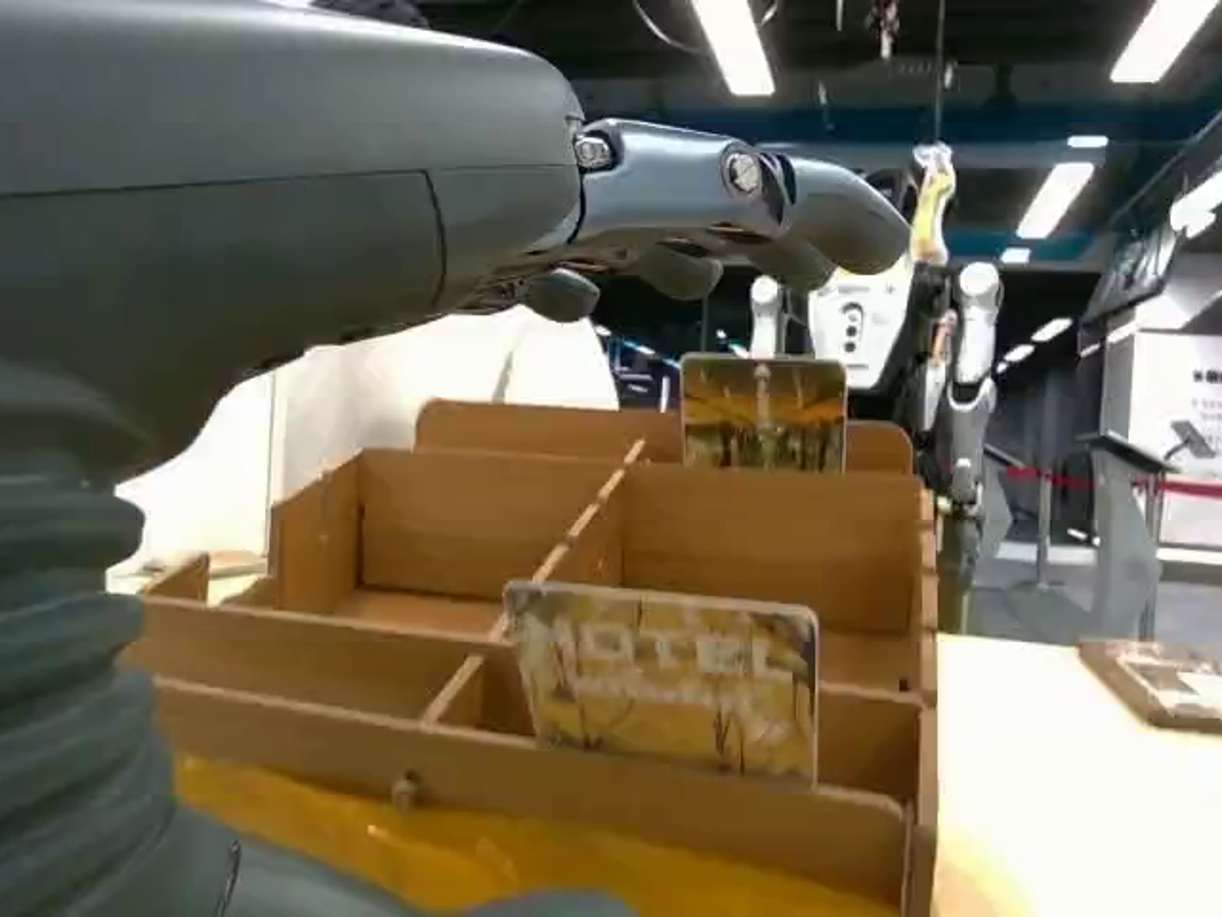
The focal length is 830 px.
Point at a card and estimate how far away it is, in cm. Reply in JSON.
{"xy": [665, 677], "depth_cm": 14.4}
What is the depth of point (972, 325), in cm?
233.9
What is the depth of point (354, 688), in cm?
18.9
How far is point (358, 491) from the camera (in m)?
0.291
